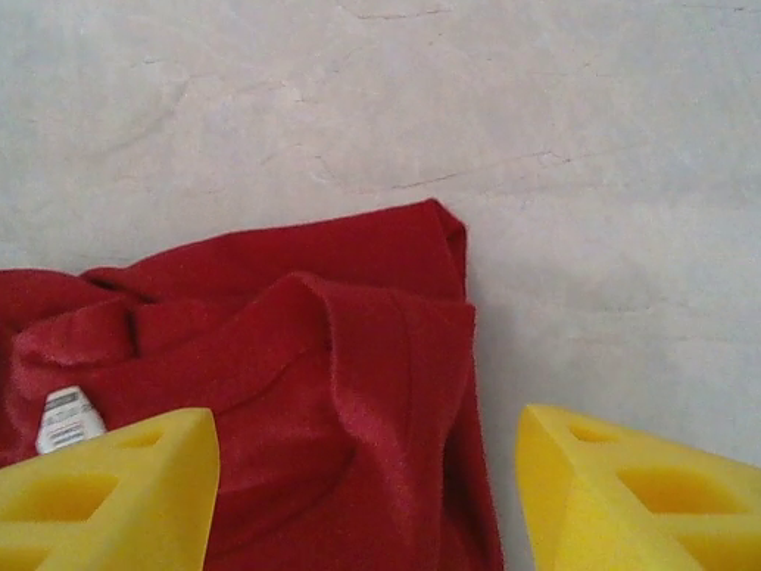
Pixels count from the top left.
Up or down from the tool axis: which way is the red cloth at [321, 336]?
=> down
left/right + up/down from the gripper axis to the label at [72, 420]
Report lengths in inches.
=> left: 3.4; down: 2.3
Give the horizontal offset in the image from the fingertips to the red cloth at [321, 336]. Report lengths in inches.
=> left: 0.4
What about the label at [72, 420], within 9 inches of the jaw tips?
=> Yes
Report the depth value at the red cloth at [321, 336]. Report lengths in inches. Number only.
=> 6.0
